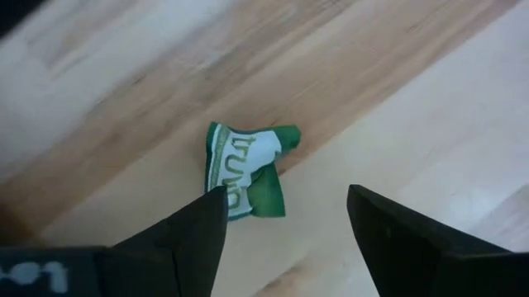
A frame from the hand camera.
Q: Camera view: the crumpled packet left or right of the gripper? Answer in a sentence.
A: Horizontally, the crumpled packet is offset from the gripper to the left.
Q: How far does the hand have to reach forward to get level with the crumpled packet, in millimetres? Answer in a sentence.
A: Ignoring sideways offset, the crumpled packet is ahead of the fingertips along the gripper's axis by 20mm.
Q: how much up/down does the arm need to go, in the gripper frame, to face the crumpled packet straight on
Answer in millimetres. Answer in a sentence.
A: From the hand camera's perspective, the crumpled packet is offset from the gripper centerline by 4mm up.
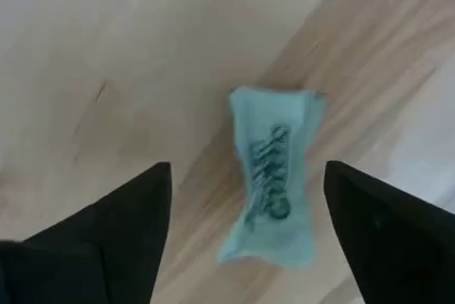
Q: How far does the hand have to reach forward to get level with the green sweetener packet, in millimetres? Answer in a sentence.
A: Ignoring sideways offset, the green sweetener packet is ahead of the fingertips along the gripper's axis by 14mm.
Q: how much up/down does the arm need to go, in the gripper frame, to face the green sweetener packet straight on
Answer in millimetres. Answer in a sentence.
A: From the hand camera's perspective, the green sweetener packet is offset from the gripper centerline by 8mm down.
